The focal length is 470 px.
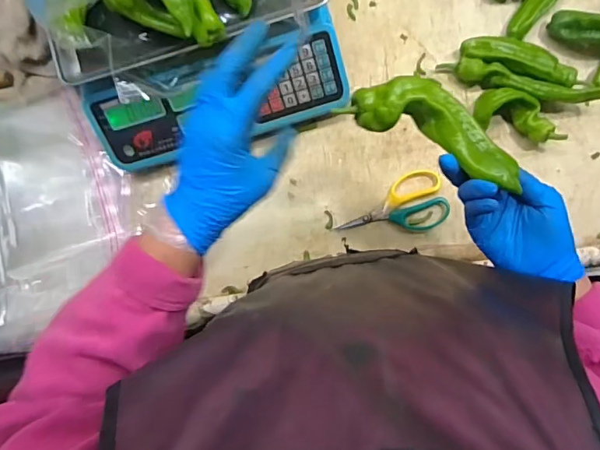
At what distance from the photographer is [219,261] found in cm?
66.9

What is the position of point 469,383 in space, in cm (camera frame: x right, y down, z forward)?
(9.9, 9.3, 26.8)

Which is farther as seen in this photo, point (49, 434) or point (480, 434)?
point (49, 434)

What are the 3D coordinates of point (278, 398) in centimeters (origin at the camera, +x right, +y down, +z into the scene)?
(-1.1, 9.6, 25.8)

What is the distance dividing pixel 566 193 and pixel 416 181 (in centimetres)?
20.1

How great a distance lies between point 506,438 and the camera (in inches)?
9.43

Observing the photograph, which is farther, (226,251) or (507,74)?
(226,251)

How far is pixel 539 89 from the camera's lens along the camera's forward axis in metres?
0.577

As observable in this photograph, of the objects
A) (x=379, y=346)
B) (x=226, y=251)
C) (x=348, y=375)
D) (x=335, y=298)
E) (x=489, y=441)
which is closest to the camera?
(x=489, y=441)

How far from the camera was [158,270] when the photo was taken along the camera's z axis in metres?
0.375

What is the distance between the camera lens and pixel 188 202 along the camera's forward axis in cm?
37.7

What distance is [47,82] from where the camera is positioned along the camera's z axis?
680 millimetres

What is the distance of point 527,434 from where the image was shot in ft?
0.796

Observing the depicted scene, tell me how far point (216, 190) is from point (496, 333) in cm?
23.2

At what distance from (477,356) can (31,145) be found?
672 mm

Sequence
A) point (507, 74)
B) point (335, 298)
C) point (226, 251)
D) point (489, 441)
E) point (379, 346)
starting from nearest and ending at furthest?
1. point (489, 441)
2. point (379, 346)
3. point (335, 298)
4. point (507, 74)
5. point (226, 251)

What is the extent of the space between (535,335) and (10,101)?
73.6cm

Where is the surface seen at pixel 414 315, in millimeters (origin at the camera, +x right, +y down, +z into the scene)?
(82, 65, 329)

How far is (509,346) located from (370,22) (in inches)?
20.24

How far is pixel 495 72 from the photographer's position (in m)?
0.591

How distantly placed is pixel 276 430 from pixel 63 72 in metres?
0.516

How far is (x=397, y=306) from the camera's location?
13.54 inches

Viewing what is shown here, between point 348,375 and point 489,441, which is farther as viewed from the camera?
point 348,375
